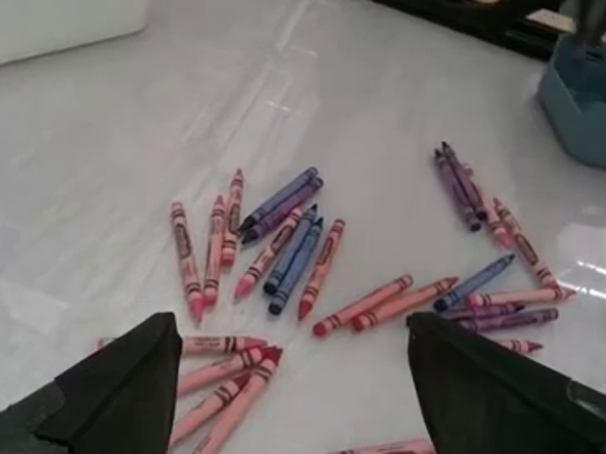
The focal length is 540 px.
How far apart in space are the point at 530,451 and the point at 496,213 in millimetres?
437

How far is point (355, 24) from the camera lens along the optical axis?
701 millimetres

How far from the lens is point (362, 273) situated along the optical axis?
1.272 feet

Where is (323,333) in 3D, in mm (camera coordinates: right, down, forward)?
(12, 66, 334)

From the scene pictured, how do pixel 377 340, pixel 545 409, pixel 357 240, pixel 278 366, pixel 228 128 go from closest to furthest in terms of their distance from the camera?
pixel 545 409 → pixel 278 366 → pixel 377 340 → pixel 357 240 → pixel 228 128

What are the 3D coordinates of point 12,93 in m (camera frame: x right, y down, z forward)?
(-0.236, -0.109, 0.417)

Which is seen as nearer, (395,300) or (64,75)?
(395,300)

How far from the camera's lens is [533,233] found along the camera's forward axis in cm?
48.2

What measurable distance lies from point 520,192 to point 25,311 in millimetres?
435

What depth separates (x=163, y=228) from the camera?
1.193ft

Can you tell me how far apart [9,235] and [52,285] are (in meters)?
0.05

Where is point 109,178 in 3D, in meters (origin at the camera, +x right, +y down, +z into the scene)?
(-0.142, -0.035, 0.382)

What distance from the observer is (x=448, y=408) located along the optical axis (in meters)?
0.09

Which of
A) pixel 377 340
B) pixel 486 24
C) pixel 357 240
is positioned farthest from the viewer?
pixel 486 24

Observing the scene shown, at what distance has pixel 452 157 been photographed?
51.3 centimetres

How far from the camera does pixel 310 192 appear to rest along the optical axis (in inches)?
16.80

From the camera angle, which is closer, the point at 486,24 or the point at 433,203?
the point at 433,203

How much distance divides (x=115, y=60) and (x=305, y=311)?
31.2 centimetres

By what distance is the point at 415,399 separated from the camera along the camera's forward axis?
0.33 meters

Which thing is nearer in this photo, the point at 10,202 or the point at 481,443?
the point at 481,443

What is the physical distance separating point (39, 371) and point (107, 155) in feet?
0.61

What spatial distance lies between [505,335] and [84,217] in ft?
0.97

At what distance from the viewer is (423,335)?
0.329 ft
